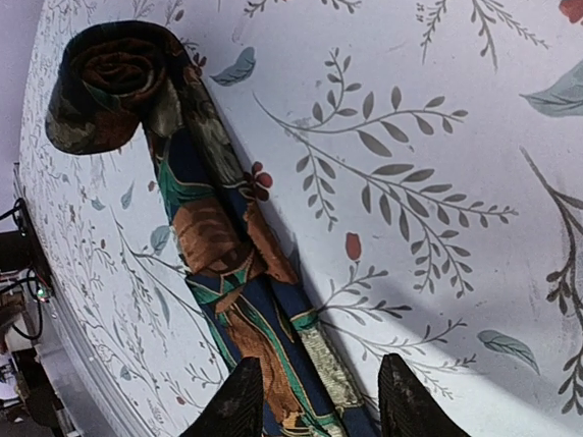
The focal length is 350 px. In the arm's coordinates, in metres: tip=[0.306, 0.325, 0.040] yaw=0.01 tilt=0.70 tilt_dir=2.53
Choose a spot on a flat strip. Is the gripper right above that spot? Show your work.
Flat strip: pixel (243, 284)
Going straight down, the gripper lands at: (364, 332)
Offset right in the picture ≈ -0.044 m
Offset up in the picture ≈ 0.014 m
Picture right, in the arm's axes = (cos(yaw), sin(yaw)) = (cos(0.01), sin(0.01)) = (1.000, 0.010)
Picture up, in the arm's axes = (-sin(yaw), cos(yaw)) = (-0.010, 1.000)
Move = offset right × picture right + offset up × picture up = -0.044 × (1.000, 0.010) + 0.014 × (-0.010, 1.000) = (-0.044, 0.014) m
New position = tip + move = (0.306, 0.325) + (-0.044, 0.014) = (0.262, 0.339) m
Distance to move = √((-0.044)² + 0.014²) = 0.046 m
Lined up (within 0.02 m)? 0.046 ≥ 0.02, so no
